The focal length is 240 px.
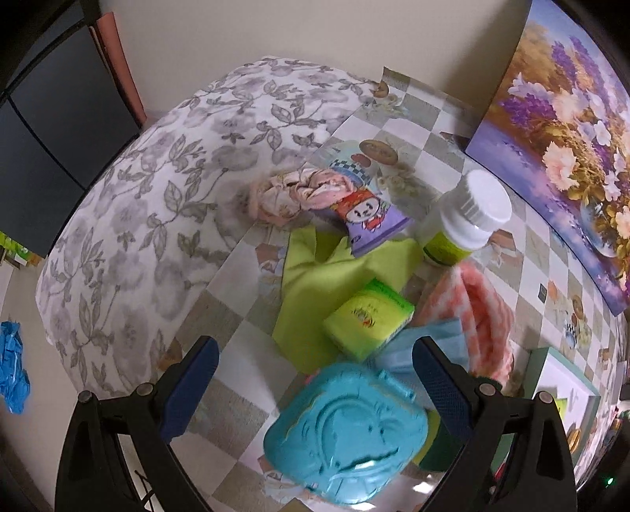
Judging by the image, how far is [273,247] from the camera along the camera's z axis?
0.236 m

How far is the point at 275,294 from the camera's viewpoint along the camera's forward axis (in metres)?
0.221

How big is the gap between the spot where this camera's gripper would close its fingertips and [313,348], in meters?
0.078

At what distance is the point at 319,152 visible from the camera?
279 millimetres

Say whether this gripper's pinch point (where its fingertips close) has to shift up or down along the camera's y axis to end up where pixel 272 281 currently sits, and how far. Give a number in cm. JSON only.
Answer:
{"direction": "up", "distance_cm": 2.5}

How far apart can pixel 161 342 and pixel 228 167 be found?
8.54 inches

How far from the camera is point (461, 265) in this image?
0.171 metres

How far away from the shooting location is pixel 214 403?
0.185m

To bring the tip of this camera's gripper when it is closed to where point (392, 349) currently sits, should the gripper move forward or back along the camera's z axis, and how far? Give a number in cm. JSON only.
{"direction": "forward", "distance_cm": 4.9}

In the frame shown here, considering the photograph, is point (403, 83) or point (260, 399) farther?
point (403, 83)

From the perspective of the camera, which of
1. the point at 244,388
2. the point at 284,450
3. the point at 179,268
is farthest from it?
the point at 179,268

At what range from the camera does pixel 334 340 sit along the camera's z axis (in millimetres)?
190

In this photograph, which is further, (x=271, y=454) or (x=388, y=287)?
(x=388, y=287)

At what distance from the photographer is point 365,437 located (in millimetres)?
105

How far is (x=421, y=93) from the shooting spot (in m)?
0.298

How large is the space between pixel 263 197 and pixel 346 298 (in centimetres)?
12.5

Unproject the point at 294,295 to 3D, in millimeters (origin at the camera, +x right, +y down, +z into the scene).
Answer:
(-16, 21, 205)

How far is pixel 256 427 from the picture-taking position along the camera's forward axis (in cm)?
17.9

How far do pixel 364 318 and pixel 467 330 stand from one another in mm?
89

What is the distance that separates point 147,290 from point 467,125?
52.1 cm

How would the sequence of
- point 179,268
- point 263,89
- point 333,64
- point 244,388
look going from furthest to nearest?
point 333,64 → point 263,89 → point 179,268 → point 244,388

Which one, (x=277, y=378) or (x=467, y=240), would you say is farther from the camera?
(x=277, y=378)

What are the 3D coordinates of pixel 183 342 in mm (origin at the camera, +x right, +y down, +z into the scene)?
(-126, 69, 201)

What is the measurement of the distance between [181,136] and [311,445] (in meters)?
0.412

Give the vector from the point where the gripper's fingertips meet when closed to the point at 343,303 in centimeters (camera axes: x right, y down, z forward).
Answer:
(2.5, -0.8, 6.8)

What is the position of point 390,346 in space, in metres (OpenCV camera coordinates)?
(0.062, 0.061, 0.182)

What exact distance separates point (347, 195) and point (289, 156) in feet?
0.386
